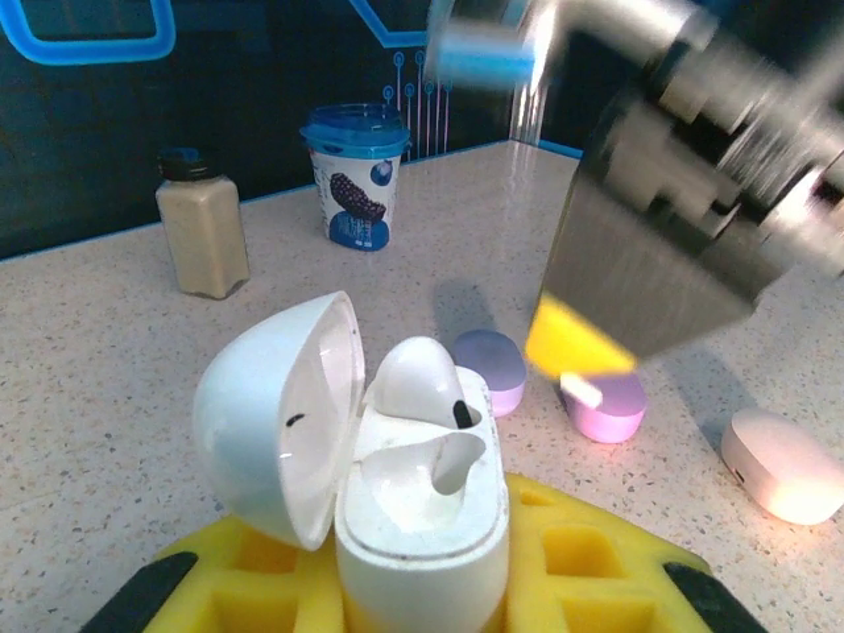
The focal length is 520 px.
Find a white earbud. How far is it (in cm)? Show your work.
Location: (414, 385)
Edges: (418, 420), (433, 341)
Span in the image = √((433 − 418)² + (420 − 341)²) = 80 px
True span ≈ 1.2 cm
Depth = focal length × true span ÷ span in the image = 520 × 1.2 ÷ 80 = 7.8 cm
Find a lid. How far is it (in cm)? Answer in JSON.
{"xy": [280, 392], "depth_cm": 5.6}
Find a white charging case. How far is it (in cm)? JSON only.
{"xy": [781, 464], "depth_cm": 24.2}
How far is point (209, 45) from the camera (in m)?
0.506
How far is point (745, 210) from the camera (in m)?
0.127
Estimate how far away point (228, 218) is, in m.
0.372
